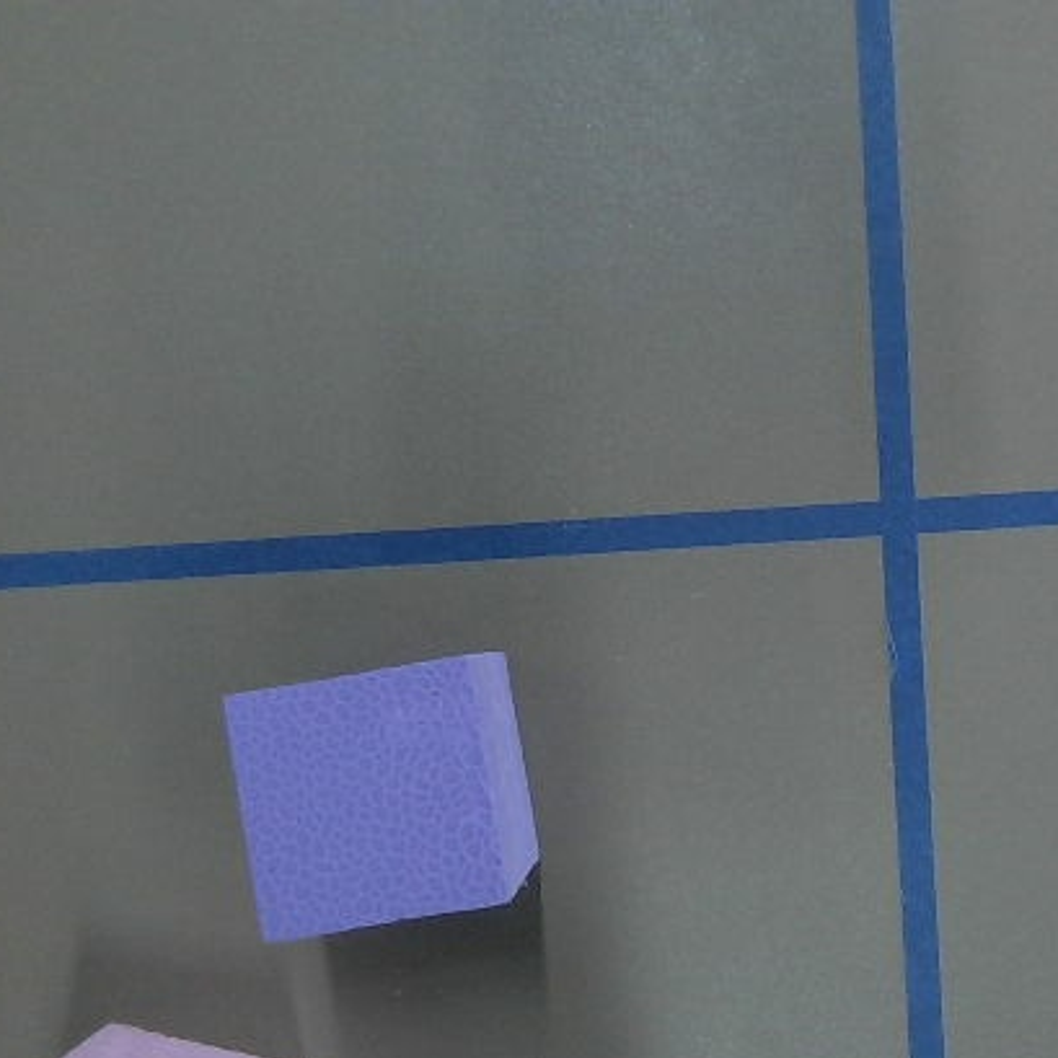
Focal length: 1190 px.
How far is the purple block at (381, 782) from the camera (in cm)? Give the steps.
Physical size ≈ 5.9 cm
Endpoints: (363, 672), (404, 917)
Size in the image = √((404 - 363)² + (917 - 672)²) = 248 px
Distance from the camera = focal length · physical size / size in the image = 1190 · 5.9 / 248 = 28.3 cm
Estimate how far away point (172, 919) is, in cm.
34.8
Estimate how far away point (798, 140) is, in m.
0.34
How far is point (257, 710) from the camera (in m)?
0.29
